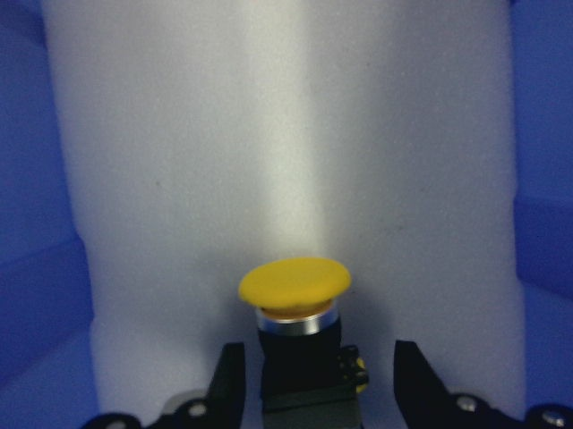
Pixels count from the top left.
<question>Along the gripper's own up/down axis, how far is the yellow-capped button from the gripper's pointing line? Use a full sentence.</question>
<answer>In the wrist camera image, the vertical offset of the yellow-capped button from the gripper's pointing line is 1.5 in up.</answer>
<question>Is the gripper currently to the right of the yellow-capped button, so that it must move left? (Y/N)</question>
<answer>Y</answer>
